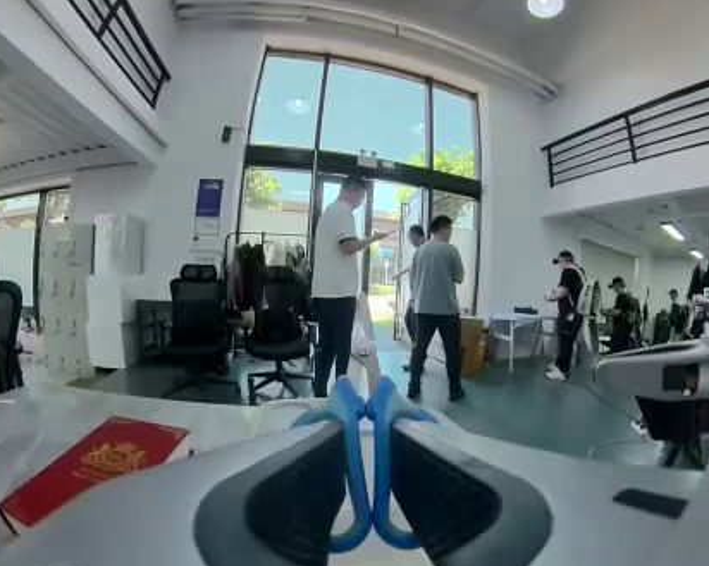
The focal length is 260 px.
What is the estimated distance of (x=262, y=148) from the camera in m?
3.04

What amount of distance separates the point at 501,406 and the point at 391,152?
11.201 ft

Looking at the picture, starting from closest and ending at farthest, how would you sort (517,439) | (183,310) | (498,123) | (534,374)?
(517,439) < (183,310) < (534,374) < (498,123)

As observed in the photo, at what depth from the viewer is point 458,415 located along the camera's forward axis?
74.04 inches

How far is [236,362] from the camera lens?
2.70m

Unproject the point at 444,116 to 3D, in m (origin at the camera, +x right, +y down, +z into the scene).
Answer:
(1.407, -2.677, 3.644)

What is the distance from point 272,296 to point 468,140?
3.82 meters

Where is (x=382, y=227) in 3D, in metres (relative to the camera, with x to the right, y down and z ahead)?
(0.382, -0.751, 3.486)

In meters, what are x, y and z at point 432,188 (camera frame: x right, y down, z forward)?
(1.118, -1.379, 3.568)

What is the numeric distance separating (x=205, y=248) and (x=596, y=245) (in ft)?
21.71

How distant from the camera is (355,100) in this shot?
3363 millimetres

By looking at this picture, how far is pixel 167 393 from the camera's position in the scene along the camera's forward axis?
1716 mm

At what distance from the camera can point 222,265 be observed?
2.73 m

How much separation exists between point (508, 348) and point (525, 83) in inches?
171.88

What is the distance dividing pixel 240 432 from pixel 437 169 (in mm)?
4019

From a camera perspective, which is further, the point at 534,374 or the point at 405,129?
the point at 405,129

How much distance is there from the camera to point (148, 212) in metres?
2.55

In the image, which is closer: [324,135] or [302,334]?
[302,334]

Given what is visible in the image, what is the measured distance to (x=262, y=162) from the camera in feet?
9.99

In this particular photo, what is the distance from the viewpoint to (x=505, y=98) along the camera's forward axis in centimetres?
352.4

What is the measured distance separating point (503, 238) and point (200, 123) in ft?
14.33

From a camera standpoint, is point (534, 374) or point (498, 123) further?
point (498, 123)

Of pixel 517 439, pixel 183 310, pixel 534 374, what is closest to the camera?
pixel 517 439
